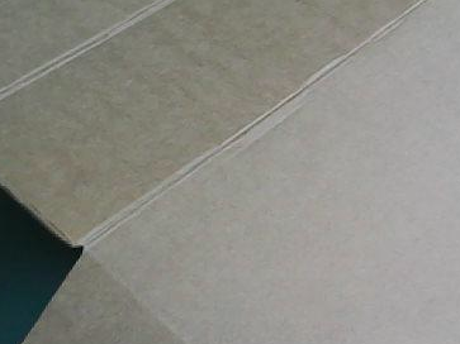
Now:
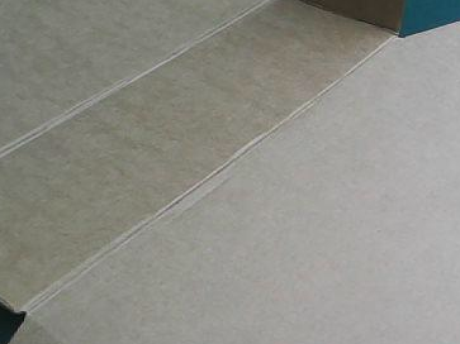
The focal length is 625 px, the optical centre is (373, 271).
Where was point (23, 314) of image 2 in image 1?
[80, 248]
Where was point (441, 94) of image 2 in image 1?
out of view
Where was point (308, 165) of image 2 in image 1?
[388, 96]
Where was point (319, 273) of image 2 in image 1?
[394, 225]
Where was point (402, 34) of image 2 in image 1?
out of view
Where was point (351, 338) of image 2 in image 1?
[425, 301]
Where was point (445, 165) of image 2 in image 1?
out of view
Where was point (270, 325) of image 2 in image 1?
[339, 280]
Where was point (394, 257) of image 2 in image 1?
out of view
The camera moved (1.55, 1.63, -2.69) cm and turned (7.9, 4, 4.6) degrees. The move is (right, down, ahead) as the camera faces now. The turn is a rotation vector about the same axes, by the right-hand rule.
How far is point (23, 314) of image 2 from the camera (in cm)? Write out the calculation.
Match in image 1: (80, 248)
Lens distortion: small
Corrected for the turn = (80, 248) rotated by (-7.9, -4, -4.6) degrees = (25, 362)
Disparity in y = 362 - 314 = 48 px
Pixels from centre = 362 - 271 = 91 px
Depth = (focal length × move down - pixels from centre × move ahead) / disparity = (625 × 1.63 - 91 × (-2.69)) / 48 = (1018.75 - (-244.79)) / 48 = 1263.54 / 48 = 26.3 cm
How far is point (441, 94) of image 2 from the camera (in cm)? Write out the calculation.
Match in image 1: out of view, so can't triangulate
Estimated depth ≈ 39.4 cm
